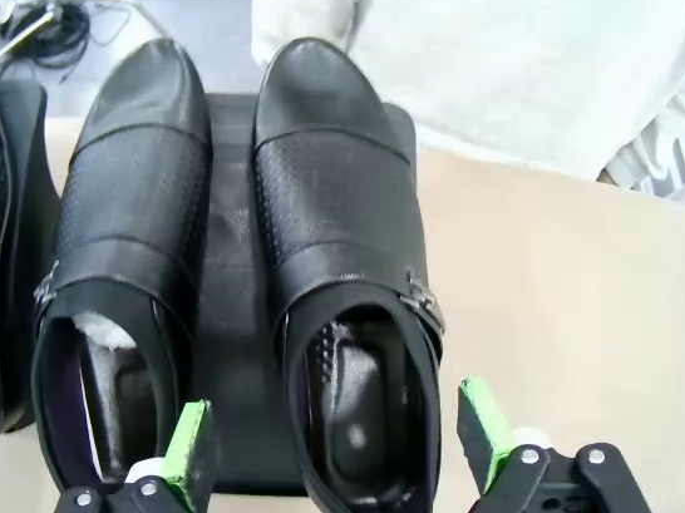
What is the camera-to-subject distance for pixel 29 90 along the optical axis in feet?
0.772

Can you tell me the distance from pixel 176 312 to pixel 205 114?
0.123m

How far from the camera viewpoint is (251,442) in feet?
0.815

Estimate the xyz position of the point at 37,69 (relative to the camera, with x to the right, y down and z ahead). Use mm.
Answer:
(-1084, -676, 1261)

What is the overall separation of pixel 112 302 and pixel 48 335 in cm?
3.5

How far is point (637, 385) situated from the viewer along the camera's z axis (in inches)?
14.83

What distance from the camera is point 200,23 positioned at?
140.6 centimetres

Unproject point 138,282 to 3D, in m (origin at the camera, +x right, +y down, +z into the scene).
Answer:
(-0.081, 0.011, 0.169)

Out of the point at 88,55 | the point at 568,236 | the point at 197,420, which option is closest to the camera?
the point at 197,420

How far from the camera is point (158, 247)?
0.186 m

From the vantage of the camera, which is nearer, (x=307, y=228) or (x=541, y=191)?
(x=307, y=228)

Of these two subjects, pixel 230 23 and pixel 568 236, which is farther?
pixel 230 23

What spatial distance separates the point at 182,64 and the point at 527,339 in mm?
341

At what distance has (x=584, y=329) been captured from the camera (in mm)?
380

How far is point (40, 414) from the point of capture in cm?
15.8

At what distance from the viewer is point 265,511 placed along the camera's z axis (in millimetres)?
299

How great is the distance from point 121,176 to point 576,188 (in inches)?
16.17

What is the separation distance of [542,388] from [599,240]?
0.533 ft

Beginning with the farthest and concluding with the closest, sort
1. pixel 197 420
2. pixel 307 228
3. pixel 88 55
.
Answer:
pixel 88 55
pixel 307 228
pixel 197 420

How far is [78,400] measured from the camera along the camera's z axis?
18.4cm

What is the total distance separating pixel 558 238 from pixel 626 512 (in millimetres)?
368

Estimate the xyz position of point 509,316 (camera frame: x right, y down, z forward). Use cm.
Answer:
(14.4, 5.1, 37.0)

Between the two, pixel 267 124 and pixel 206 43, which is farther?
pixel 206 43
